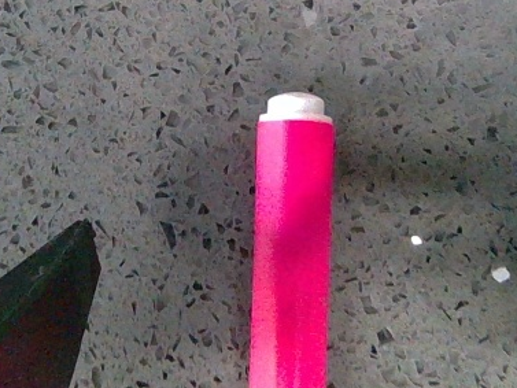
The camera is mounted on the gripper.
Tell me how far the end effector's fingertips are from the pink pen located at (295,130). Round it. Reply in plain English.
Distance is 2 cm.
